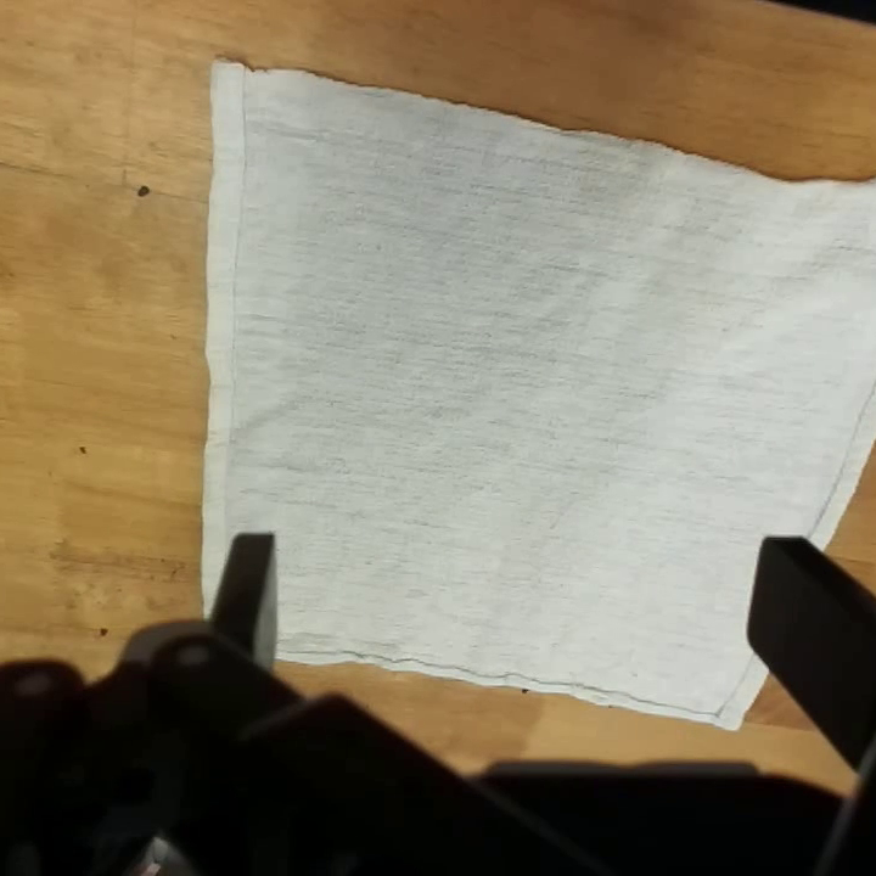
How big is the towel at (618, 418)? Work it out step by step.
Real size ≈ 41.0 cm
Endpoints: (205, 352), (866, 458)
Size in pixels = √((866 - 205)² + (458 - 352)²) = 669 px
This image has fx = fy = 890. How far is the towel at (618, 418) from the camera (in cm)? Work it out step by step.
Distance from the camera = focal length × real size / size in pixels = 890 × 41.0 / 669 = 54.5 cm
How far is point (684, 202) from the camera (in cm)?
46.8
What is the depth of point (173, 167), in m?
0.464
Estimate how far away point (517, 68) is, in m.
0.438
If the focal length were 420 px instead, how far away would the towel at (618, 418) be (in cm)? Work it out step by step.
Distance from the camera = focal length × real size / size in pixels = 420 × 41.0 / 669 = 25.7 cm
